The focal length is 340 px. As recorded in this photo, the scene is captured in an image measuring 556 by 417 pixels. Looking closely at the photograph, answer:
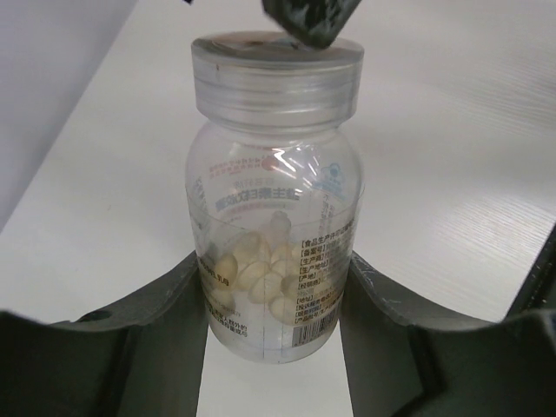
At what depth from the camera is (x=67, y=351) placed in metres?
0.048

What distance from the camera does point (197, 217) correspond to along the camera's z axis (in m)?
0.092

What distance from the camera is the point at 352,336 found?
0.366 ft

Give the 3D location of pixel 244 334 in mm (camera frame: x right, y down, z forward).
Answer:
(-11, 40, 107)

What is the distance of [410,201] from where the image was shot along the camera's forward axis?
0.402 m

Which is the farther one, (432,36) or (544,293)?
(432,36)

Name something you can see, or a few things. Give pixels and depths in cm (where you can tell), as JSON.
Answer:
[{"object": "clear bottle", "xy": [274, 217]}, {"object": "cap", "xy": [276, 74], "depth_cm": 6.5}, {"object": "pills", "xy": [252, 269], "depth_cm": 9.0}]

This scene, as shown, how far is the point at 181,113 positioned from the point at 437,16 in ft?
1.248

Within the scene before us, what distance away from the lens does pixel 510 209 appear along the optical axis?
0.372 metres

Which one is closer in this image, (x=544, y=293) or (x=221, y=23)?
(x=544, y=293)

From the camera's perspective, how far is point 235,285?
0.096 meters

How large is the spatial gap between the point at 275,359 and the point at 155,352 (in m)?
0.047

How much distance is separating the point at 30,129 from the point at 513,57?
27.81 inches

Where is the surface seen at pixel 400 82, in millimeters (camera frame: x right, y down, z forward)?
(155, -160, 433)

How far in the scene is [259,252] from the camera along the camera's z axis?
0.283ft

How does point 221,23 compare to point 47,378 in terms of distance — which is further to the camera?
point 221,23

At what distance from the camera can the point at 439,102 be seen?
1.361ft

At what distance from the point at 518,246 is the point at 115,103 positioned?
608mm
